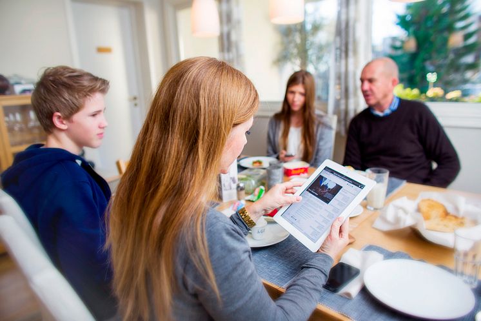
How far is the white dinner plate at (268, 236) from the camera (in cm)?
103.0
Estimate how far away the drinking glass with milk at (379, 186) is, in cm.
124.9
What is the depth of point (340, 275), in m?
0.80
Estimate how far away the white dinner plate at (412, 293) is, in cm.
73.4
